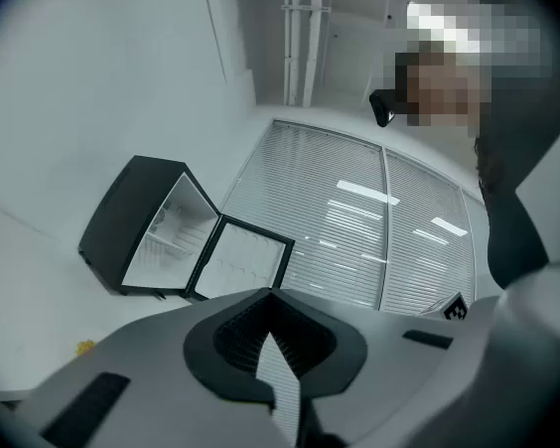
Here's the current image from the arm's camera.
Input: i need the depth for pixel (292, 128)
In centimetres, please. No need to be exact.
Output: 127
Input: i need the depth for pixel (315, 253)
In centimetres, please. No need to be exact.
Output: 83
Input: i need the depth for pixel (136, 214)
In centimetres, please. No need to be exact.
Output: 35
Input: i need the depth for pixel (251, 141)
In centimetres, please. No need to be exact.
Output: 116
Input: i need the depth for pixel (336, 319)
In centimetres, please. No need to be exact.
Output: 7
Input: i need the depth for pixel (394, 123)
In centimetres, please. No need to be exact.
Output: 141
